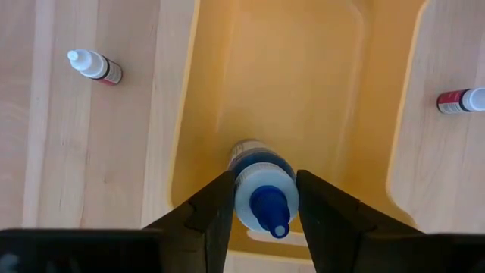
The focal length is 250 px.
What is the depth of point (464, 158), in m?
0.223
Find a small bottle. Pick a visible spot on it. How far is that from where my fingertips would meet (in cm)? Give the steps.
Where the fingertips would meet: at (267, 182), depth: about 11.0 cm
Small bottle: at (96, 67), depth: about 16.0 cm
Ahead = object depth - fingertip depth = 16.0 - 11.0 = 5.0 cm
Right of the fingertips: about -10.8 cm
Down from the fingertips: about -6.6 cm
Total distance = sqrt(ahead^2 + right^2 + down^2) = sqrt(5.0^2 + (-10.8)^2 + (-6.6)^2) = 13.6 cm
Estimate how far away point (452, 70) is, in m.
0.219
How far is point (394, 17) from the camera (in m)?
0.179
